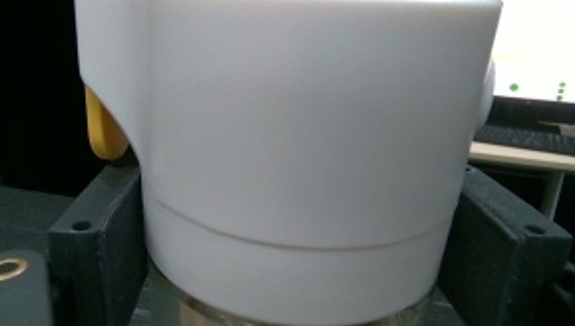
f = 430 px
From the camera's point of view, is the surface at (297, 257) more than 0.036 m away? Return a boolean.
true
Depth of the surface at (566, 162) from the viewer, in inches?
51.9 in
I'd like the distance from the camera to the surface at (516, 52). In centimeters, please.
155.6 cm
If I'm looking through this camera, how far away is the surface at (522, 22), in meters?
1.527 m
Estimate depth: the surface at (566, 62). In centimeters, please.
150.8 cm
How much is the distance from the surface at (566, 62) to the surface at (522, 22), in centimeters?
19.2 cm
